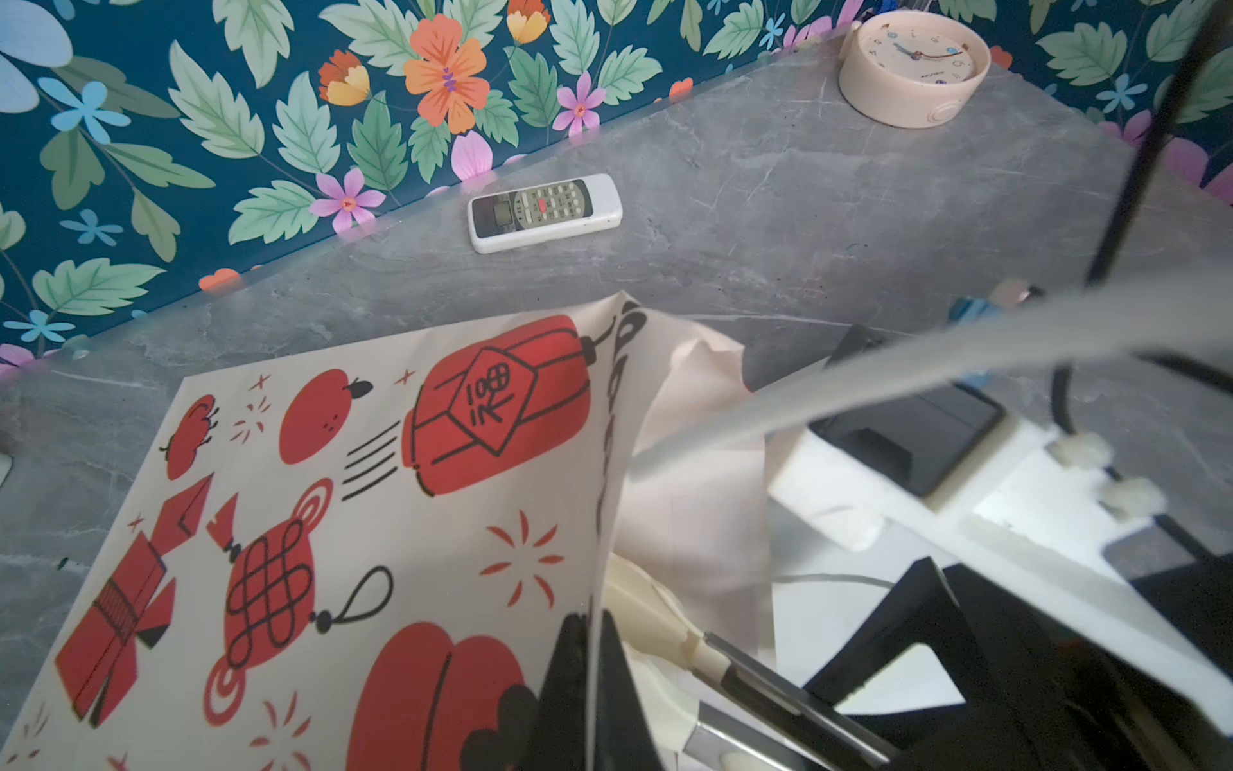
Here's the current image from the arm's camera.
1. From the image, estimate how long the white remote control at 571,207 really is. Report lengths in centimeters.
It's 13.3 centimeters long.
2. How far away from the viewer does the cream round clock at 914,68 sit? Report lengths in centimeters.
Roughly 42.2 centimeters.
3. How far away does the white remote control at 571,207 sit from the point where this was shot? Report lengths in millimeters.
It's 374 millimeters away.
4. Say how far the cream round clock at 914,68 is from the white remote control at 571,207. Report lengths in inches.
Close to 14.5 inches.
